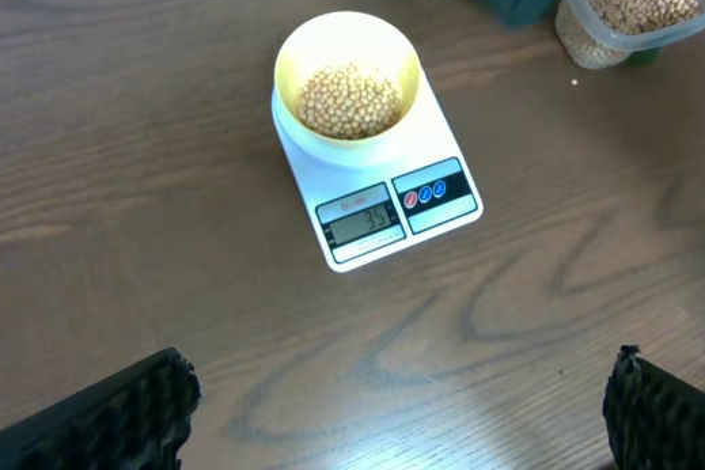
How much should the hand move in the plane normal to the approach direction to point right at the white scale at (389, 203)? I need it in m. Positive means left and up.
(0.015, -0.085)
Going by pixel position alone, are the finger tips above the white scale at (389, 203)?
no
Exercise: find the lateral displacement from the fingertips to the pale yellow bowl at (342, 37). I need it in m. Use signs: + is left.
0.054
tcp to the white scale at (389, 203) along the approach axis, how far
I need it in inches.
11.7
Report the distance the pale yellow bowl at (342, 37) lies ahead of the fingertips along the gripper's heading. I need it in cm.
34.2
